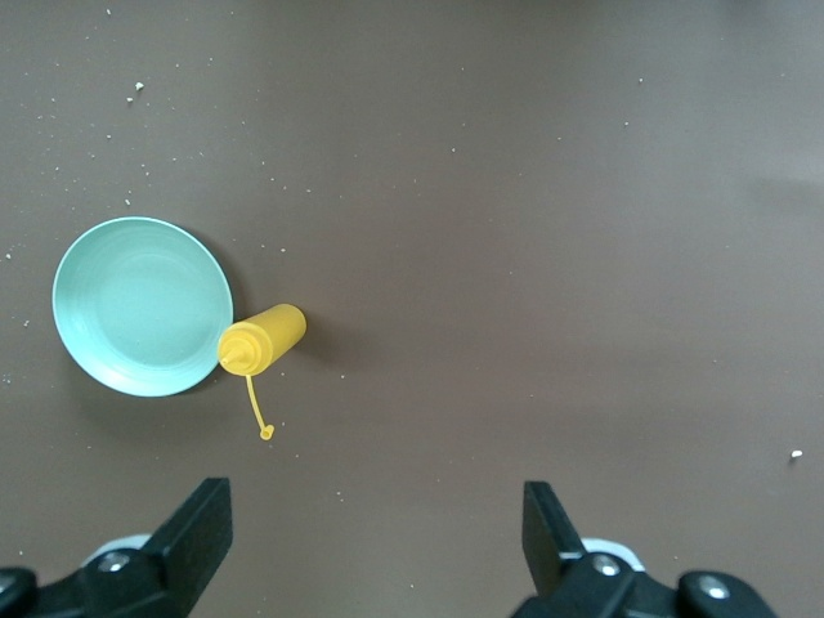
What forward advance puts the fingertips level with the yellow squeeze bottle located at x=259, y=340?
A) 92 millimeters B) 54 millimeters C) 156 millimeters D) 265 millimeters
D) 265 millimeters

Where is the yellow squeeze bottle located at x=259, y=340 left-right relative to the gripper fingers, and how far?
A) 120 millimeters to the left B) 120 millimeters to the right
A) 120 millimeters to the left

